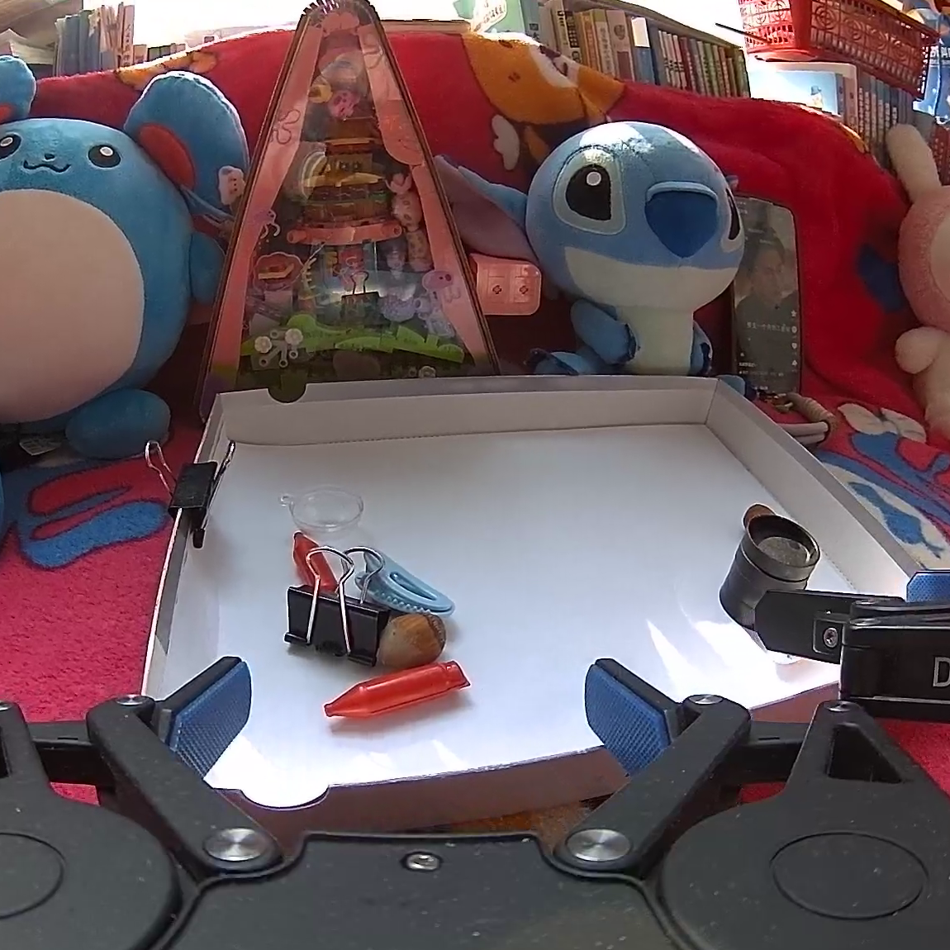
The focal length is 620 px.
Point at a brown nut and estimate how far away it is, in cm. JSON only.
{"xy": [414, 641], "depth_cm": 19.3}
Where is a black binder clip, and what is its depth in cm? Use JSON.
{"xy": [331, 616], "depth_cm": 20.1}
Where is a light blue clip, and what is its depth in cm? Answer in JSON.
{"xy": [401, 582], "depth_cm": 22.2}
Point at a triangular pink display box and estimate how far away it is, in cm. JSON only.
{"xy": [347, 218], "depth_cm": 30.4}
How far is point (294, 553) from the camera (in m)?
0.24
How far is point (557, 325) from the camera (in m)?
0.36
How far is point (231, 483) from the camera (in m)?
0.28
